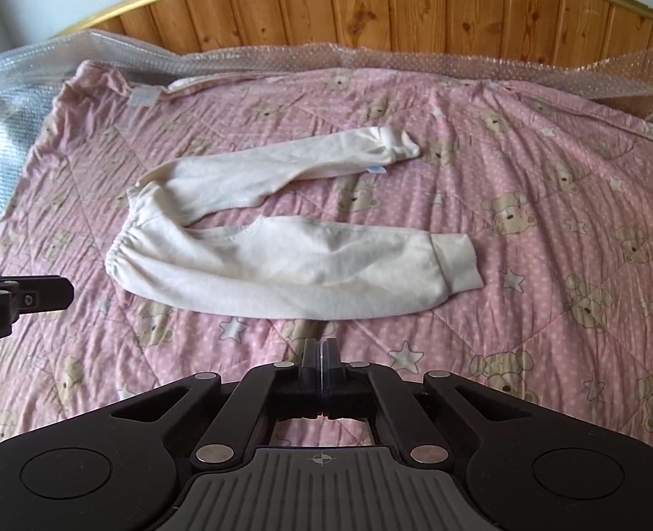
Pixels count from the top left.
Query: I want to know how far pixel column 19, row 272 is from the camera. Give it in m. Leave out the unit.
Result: 0.429
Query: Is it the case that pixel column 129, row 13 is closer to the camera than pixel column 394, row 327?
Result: no
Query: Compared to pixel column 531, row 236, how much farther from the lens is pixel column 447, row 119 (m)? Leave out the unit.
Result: 0.126
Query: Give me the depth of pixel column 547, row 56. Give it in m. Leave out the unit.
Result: 0.452
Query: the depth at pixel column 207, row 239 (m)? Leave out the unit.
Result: 0.405
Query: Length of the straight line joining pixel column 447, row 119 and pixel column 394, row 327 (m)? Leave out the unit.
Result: 0.327
